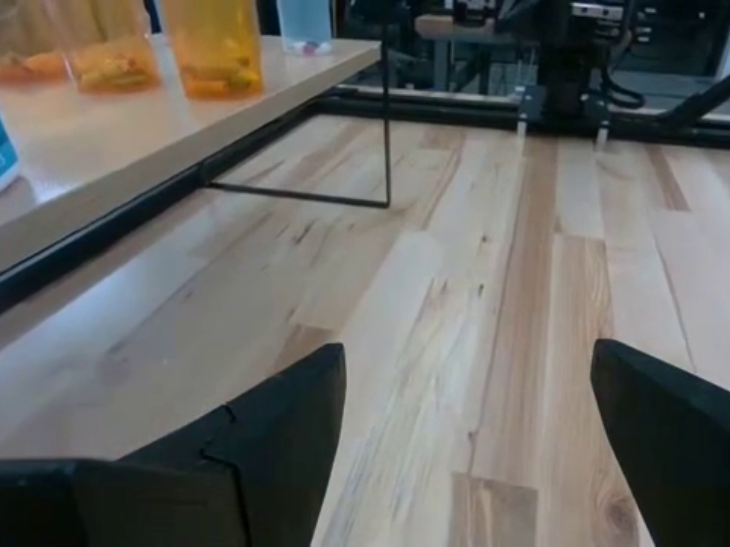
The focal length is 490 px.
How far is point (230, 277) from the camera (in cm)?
37.5
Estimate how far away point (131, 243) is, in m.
0.416
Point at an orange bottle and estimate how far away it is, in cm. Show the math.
Pixel: (213, 25)
Edges: (173, 51), (258, 45)
Span in pixels = √((258 - 173)² + (51 - 45)²) = 85 px
True span ≈ 4.1 cm
Distance from the camera = focal length · true span / span in pixels = 490 · 4.1 / 85 = 23.6 cm
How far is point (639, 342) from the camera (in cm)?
31.9
